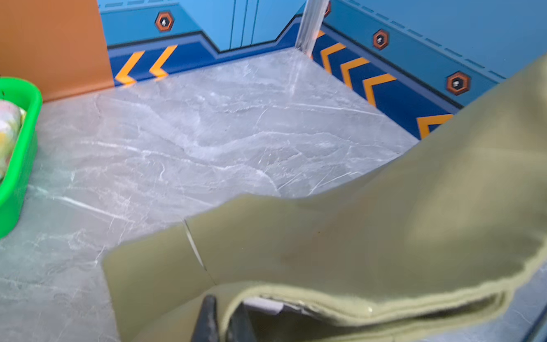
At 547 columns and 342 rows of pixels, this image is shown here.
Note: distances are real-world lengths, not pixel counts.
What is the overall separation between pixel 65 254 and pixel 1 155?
0.490 ft

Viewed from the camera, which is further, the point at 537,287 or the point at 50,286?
the point at 537,287

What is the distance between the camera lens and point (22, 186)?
34.4cm

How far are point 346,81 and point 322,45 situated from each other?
0.438 ft

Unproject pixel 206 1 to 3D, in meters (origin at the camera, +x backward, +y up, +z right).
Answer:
(-0.610, 0.372, -0.159)

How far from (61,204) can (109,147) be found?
0.415 feet

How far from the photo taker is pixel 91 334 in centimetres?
29.9

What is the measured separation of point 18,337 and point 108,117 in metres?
0.36

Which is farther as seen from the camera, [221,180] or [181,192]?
[221,180]

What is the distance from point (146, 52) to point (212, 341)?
0.66m

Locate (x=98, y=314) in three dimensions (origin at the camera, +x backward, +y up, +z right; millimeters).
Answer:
(-312, -162, -212)

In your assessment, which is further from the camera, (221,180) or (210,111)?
(210,111)

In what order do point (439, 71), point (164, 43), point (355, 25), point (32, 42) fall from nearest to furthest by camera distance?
point (32, 42) → point (164, 43) → point (439, 71) → point (355, 25)

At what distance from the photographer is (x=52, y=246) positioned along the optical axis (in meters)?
0.34

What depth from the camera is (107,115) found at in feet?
1.66

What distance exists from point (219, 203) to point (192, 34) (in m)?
0.43

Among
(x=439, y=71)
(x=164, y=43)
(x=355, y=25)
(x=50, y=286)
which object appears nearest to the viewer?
(x=50, y=286)

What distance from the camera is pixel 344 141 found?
0.62 meters

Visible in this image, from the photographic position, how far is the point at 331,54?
85.8 cm

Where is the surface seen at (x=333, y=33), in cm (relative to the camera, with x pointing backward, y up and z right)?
(-82.7, 37.7, 16.7)

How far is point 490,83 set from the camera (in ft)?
2.01

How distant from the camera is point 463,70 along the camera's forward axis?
25.11 inches

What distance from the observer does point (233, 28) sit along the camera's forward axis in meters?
0.71
